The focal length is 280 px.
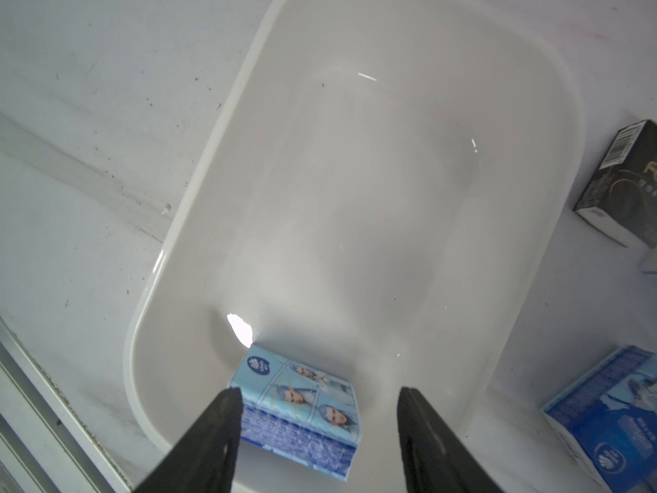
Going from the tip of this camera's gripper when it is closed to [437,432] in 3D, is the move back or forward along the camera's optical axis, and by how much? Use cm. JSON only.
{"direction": "back", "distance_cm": 2.0}

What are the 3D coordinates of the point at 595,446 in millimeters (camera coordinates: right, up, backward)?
(164, -115, -174)

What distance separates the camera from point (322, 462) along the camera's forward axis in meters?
0.142

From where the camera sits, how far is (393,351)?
0.197m

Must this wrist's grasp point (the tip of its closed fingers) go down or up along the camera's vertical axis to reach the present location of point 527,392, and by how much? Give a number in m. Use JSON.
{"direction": "down", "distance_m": 0.046}

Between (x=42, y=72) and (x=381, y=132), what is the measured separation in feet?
0.805

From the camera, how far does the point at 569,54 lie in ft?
0.670

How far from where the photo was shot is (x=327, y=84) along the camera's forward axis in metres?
0.196

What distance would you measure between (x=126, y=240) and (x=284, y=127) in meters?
0.134

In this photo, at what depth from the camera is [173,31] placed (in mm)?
194

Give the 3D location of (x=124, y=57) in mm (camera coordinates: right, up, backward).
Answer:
(-146, 126, -192)

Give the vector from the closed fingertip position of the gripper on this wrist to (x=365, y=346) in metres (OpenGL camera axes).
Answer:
(0.028, -0.016, -0.101)

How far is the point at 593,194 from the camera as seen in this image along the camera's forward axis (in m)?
0.189

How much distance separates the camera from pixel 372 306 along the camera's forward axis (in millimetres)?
196

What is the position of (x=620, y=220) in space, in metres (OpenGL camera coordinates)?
(0.188, 0.015, -0.184)

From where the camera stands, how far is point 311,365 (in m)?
0.195

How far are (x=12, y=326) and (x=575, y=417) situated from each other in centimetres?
38.3

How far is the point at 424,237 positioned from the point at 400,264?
0.081 feet

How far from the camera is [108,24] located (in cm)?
19.2

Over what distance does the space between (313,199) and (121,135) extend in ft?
0.468

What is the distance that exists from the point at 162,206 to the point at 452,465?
0.207 m

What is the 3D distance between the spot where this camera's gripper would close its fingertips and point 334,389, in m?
0.087
